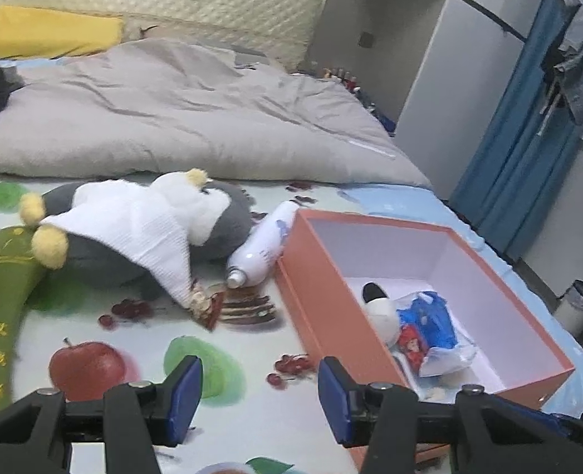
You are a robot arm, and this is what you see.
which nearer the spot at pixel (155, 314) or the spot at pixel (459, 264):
spot at pixel (155, 314)
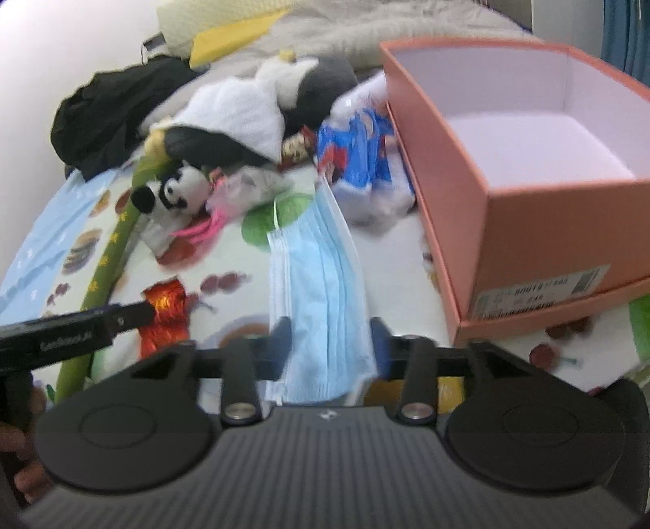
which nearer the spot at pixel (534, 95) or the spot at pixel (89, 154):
spot at pixel (534, 95)
